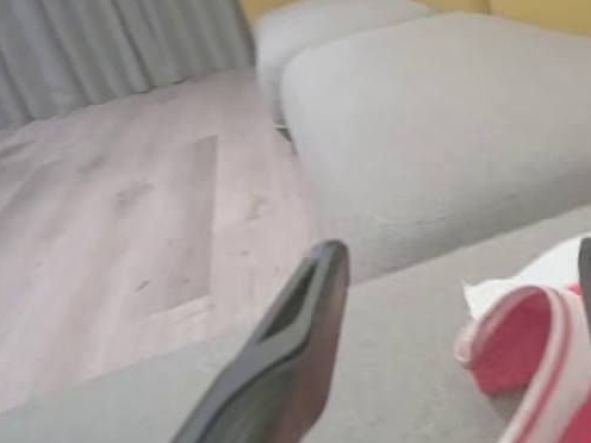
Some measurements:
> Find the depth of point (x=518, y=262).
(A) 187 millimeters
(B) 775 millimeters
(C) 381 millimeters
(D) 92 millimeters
(C) 381 millimeters
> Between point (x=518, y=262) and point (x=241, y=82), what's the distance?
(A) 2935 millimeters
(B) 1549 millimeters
(A) 2935 millimeters
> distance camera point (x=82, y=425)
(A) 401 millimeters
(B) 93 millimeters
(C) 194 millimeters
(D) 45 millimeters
(A) 401 millimeters
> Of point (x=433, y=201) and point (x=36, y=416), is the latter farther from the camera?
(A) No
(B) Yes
(A) No
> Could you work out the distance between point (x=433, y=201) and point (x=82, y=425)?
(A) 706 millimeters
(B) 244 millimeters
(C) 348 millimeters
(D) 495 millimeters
(C) 348 millimeters
